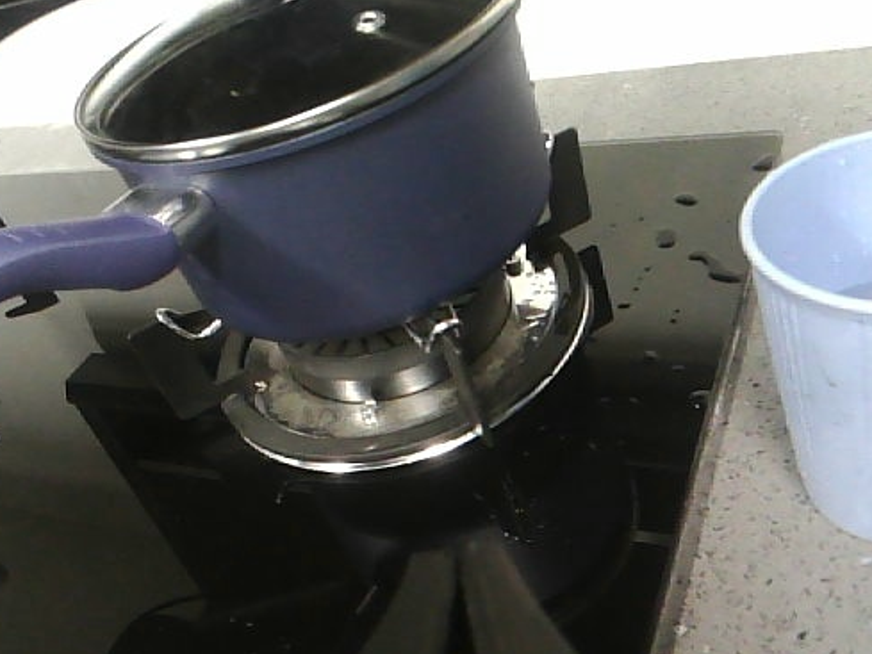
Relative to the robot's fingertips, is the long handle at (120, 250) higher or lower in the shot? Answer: higher
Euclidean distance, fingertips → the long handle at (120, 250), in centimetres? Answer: 19.4 centimeters
